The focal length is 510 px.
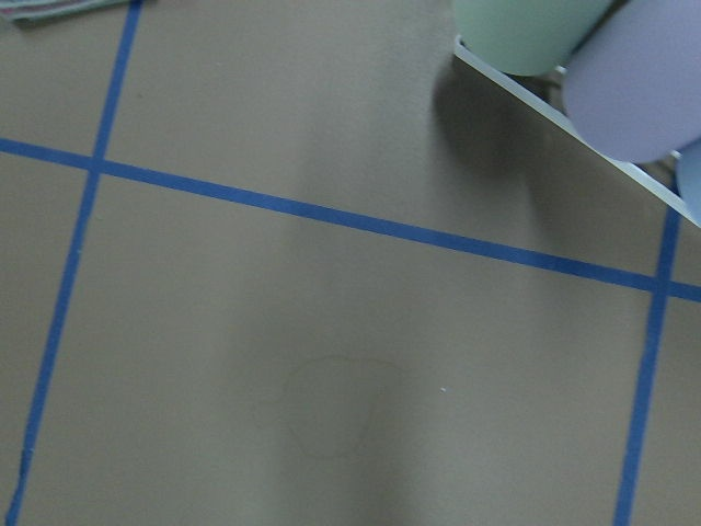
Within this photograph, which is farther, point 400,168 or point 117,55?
point 117,55

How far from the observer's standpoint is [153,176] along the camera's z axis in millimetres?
365

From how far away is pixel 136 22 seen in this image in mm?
375

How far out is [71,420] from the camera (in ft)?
1.18

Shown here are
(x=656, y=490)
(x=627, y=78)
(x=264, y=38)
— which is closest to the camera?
(x=627, y=78)

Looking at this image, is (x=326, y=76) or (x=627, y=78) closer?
(x=627, y=78)

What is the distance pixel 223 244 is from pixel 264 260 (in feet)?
0.10

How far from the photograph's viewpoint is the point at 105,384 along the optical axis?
35.9cm

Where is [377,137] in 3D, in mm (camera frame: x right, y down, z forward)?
(19, -87, 354)

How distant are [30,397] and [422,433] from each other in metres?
0.28

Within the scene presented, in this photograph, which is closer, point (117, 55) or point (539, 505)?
point (539, 505)

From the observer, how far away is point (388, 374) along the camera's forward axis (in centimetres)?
34.2

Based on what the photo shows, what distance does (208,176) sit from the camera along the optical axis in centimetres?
36.3

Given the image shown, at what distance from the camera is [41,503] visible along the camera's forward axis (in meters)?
0.36

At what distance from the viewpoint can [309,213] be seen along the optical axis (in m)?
0.35

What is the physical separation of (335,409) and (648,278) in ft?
0.74

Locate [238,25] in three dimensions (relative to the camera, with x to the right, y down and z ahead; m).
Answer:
(-0.082, -0.172, 0.368)

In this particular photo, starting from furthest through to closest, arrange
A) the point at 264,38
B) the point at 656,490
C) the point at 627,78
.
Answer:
the point at 264,38 → the point at 656,490 → the point at 627,78

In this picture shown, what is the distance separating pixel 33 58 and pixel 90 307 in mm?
194

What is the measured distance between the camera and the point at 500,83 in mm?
347

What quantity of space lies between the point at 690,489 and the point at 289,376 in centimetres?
26.9

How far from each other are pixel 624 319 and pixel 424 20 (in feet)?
0.81

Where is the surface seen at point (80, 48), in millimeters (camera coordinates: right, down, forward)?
(-202, -159, 377)
